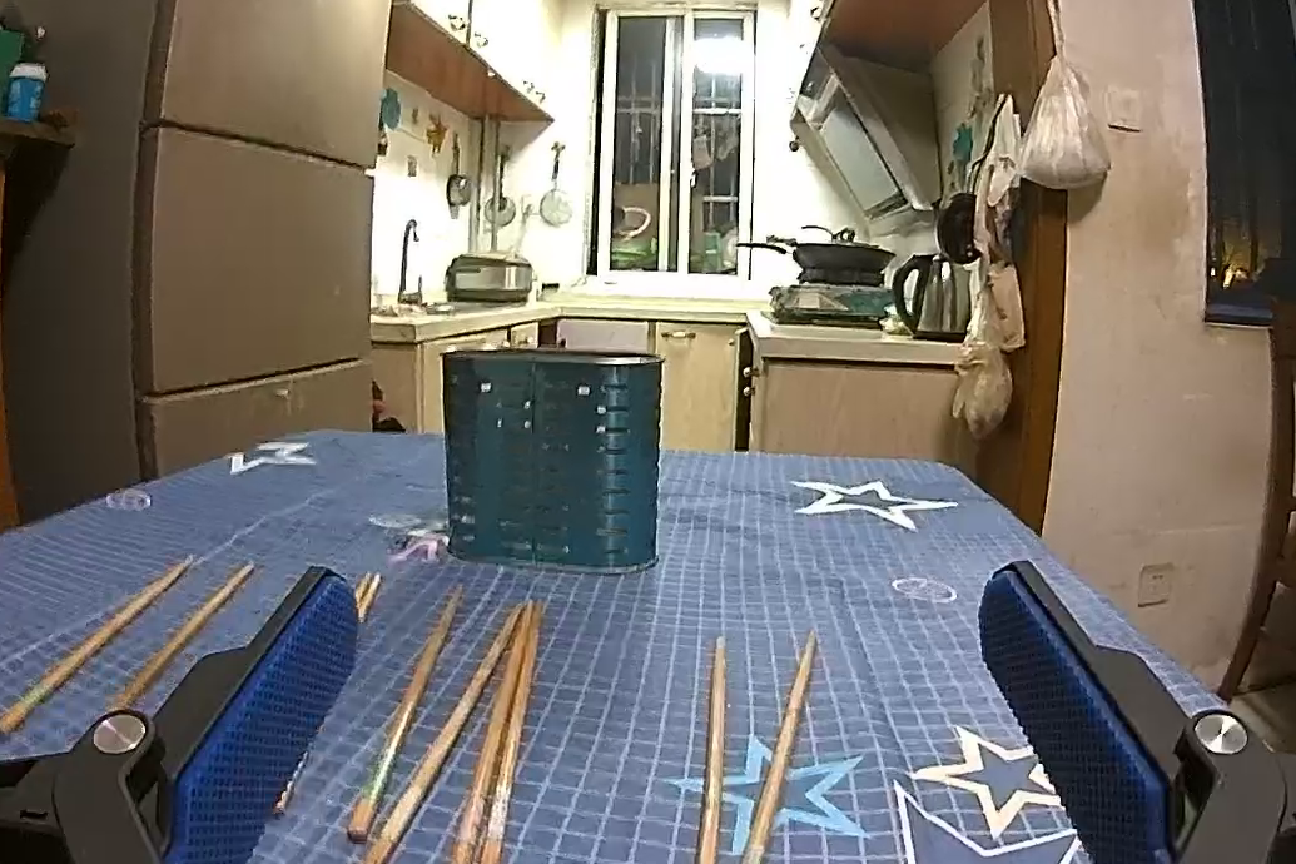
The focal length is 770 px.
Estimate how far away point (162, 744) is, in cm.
6.6
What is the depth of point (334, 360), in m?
1.241
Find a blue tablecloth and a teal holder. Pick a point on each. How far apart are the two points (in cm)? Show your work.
Blue tablecloth: at (918, 582), depth ≈ 46.6 cm
Teal holder: at (551, 457), depth ≈ 48.4 cm
Gap in the image plane ≈ 25.0 cm
Depth gap = 48.4 - 46.6 = 1.8 cm
Distance = √(gap in the image plane² + depth gap²) = √(25.0² + 1.8²) = 25.1 cm
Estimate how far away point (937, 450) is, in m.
1.661
